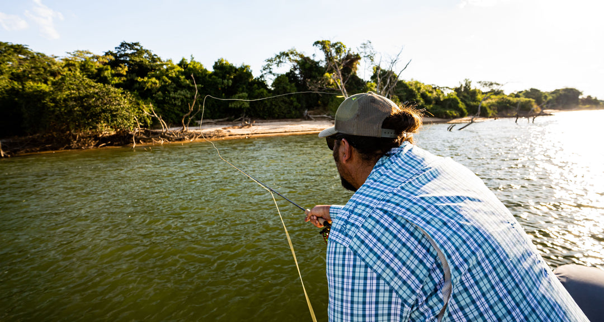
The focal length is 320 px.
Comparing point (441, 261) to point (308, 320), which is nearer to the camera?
point (441, 261)

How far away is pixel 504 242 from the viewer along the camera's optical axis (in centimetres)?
117

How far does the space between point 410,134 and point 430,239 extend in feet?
2.72

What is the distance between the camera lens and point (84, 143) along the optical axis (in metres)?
21.0

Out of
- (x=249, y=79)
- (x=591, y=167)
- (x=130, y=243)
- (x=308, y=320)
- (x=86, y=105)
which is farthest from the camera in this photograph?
(x=249, y=79)

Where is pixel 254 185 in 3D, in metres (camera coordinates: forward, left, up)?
(9.89, 1.48, -0.76)

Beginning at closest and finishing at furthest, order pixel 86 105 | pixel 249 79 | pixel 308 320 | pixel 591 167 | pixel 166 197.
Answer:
pixel 308 320, pixel 166 197, pixel 591 167, pixel 86 105, pixel 249 79

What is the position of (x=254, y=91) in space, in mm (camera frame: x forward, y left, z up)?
(34969, 5242, 7664)

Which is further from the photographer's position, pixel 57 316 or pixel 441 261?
pixel 57 316

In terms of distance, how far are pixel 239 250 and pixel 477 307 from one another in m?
4.83

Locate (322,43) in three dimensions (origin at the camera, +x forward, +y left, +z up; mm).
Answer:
(38250, -2515, 14085)

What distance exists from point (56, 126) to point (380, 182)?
24.8 metres

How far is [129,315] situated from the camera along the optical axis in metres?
3.93

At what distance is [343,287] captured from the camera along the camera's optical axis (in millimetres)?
1141

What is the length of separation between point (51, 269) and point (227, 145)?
55.1ft

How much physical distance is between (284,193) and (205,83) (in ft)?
92.2

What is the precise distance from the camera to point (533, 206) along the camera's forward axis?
7.48 metres

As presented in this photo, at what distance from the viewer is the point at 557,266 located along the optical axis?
487 cm

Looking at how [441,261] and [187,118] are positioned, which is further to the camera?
[187,118]

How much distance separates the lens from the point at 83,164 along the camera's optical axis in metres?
14.7

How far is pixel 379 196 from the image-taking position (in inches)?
47.1

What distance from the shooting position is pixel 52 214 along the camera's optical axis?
25.1 ft

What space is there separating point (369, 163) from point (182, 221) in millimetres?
6127
